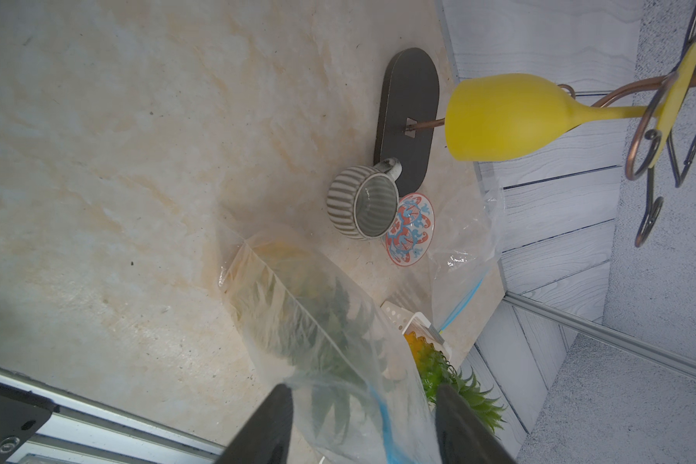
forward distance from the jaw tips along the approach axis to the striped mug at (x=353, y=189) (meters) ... 0.271
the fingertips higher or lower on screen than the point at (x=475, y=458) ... higher
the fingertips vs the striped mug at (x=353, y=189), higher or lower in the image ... lower
